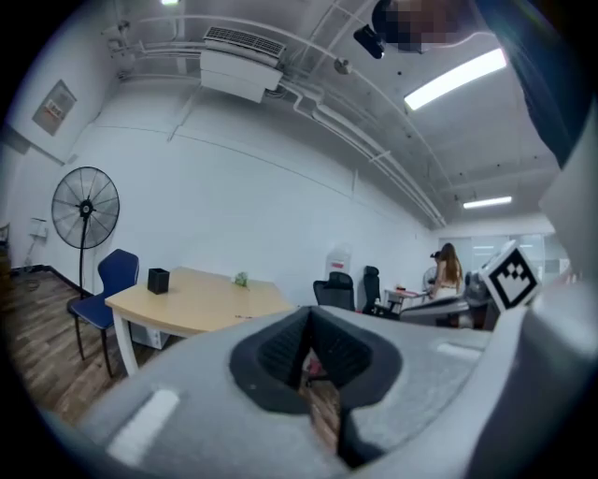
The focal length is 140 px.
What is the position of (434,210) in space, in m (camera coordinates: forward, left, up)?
(2.672, -3.120, 0.616)

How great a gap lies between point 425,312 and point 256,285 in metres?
1.328

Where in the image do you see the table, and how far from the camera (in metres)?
(201,302), 0.618 metres

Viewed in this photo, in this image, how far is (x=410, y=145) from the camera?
2.225m

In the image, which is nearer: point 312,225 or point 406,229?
point 312,225

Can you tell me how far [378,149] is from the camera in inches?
65.07

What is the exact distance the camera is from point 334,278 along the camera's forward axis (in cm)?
134.3

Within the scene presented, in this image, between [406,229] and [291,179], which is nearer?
[291,179]

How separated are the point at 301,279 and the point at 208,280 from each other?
1.021 metres

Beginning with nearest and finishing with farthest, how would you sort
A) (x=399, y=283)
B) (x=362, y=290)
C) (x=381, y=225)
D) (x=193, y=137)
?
(x=193, y=137) < (x=362, y=290) < (x=381, y=225) < (x=399, y=283)

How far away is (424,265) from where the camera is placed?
345.7 centimetres

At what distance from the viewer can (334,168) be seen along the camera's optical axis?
2018mm

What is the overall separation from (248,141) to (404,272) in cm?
381.9

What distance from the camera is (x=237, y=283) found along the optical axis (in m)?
1.146

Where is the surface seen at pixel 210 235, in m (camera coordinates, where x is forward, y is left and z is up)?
(1.260, 0.957, 0.011)

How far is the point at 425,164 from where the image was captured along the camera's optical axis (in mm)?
2469

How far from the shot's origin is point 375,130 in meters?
2.113

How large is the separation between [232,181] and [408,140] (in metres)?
3.277
